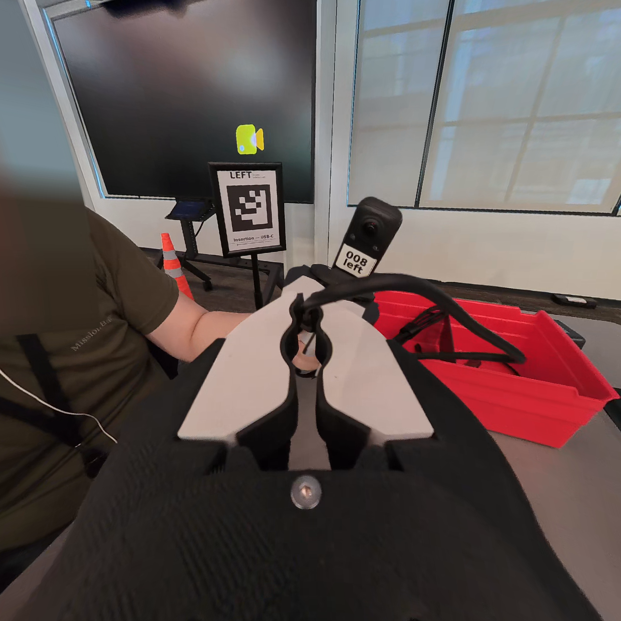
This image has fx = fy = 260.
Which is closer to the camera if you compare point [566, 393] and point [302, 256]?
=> Point [566, 393], it seems.
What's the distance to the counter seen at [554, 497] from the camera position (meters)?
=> Somewhere near 0.278 metres.
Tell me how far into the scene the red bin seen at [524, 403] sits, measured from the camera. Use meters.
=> Its depth is about 0.307 metres.
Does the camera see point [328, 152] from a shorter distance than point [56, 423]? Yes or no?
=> no
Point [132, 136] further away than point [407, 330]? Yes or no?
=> yes
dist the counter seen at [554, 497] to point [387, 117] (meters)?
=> 2.963 metres or so.
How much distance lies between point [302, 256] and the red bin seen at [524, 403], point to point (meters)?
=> approx 2.761 metres
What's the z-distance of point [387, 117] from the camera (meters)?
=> 2.420 metres or so.
